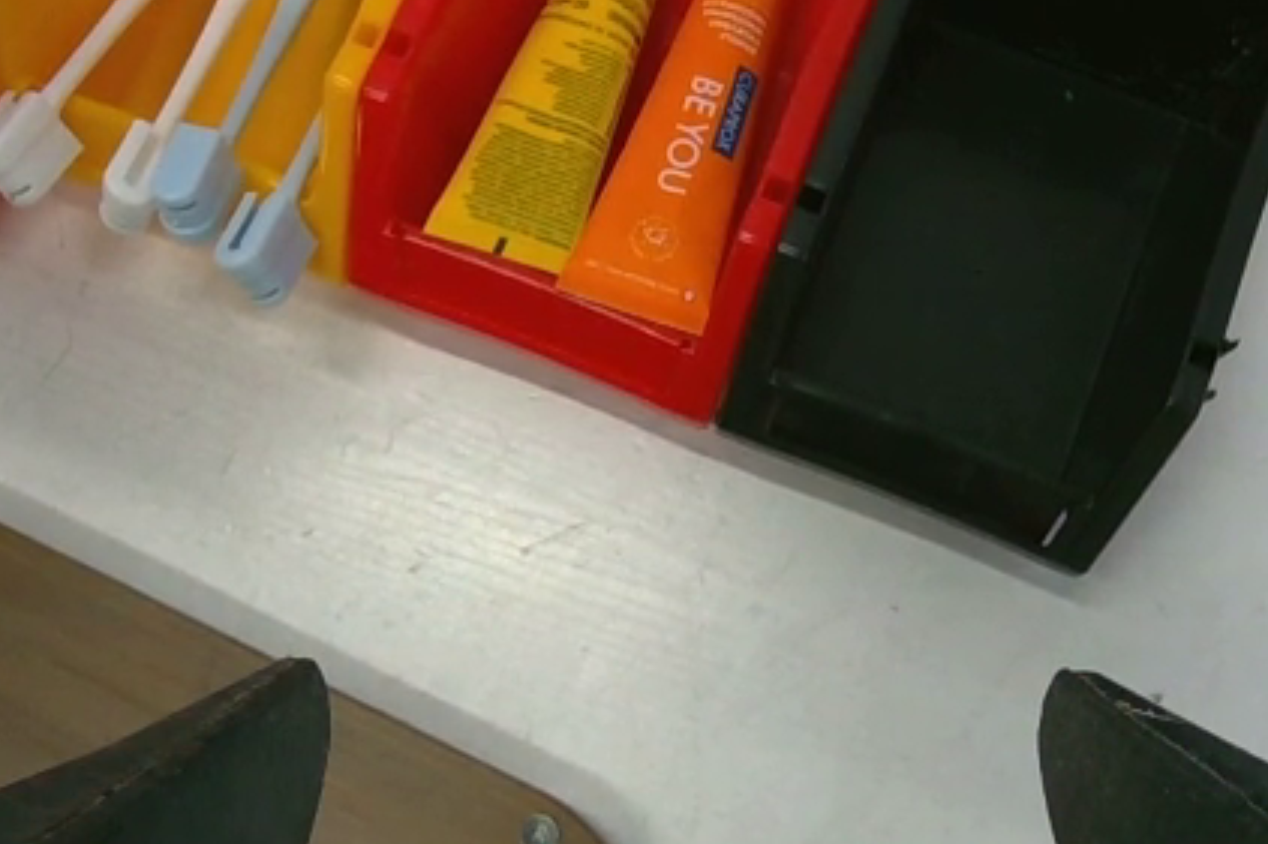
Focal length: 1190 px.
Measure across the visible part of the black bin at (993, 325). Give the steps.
Physical size ≈ 11.7 cm
Edges: (831, 122), (1236, 281)
Size in the image = √((1236 - 831)² + (281 - 122)²) = 435 px
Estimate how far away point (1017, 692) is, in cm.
37.6
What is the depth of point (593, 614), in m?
0.38
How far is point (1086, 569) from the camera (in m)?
0.35
